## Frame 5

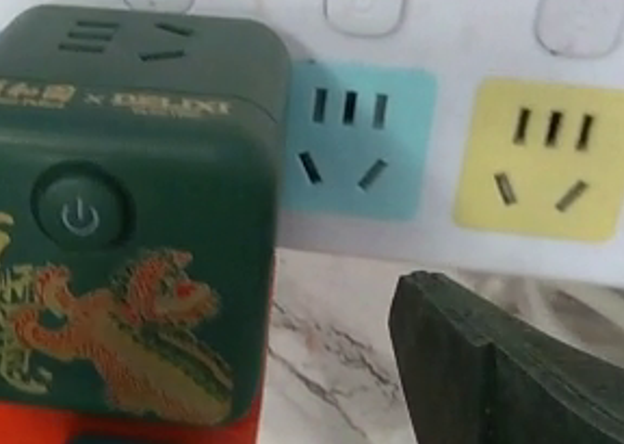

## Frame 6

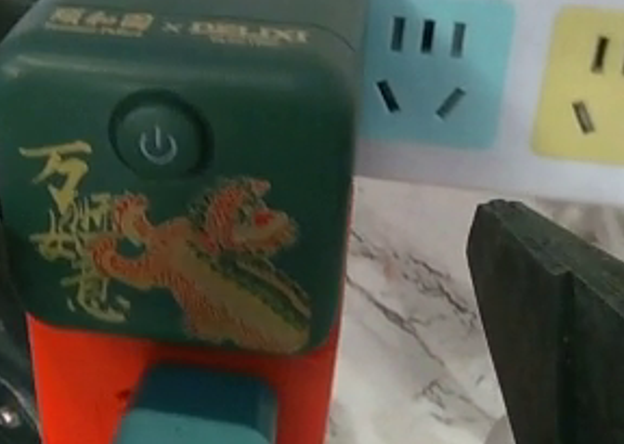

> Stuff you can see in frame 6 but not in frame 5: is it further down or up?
down
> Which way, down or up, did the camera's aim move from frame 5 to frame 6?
down
